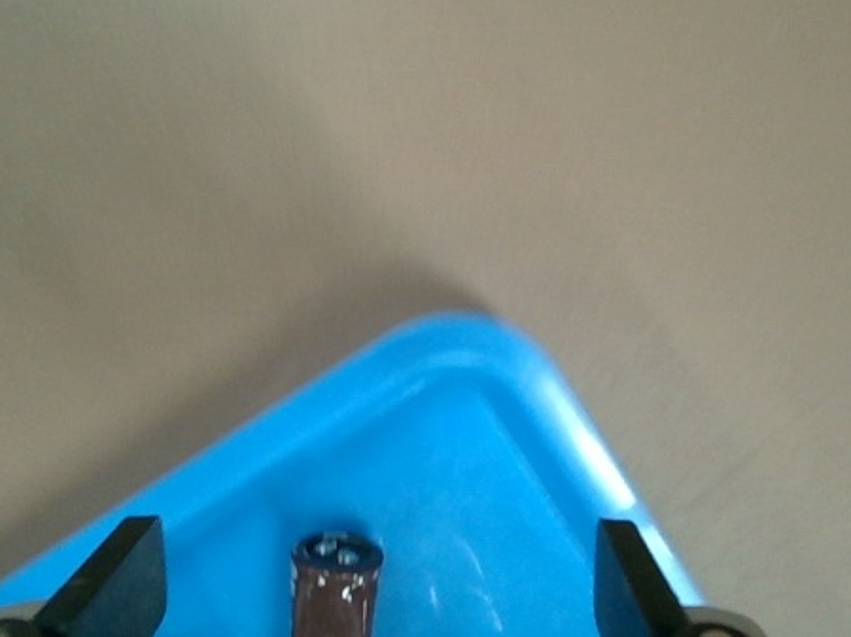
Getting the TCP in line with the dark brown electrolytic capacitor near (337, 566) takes 1.6 cm to the left and 2.5 cm down.
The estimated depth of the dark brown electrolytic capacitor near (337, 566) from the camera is 21.4 cm.
